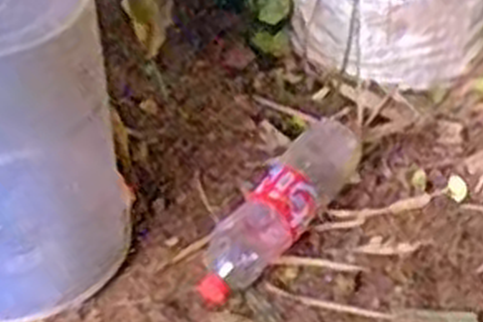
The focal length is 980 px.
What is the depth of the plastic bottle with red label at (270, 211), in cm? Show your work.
Opposite edges: (350, 128), (200, 295)
Real size ≈ 28.7 cm
Size in pixels = √((350 − 200)² + (295 − 128)²) = 224 px
Distance = focal length × real size ÷ size in pixels = 980 × 28.7 ÷ 224 = 125.6 cm
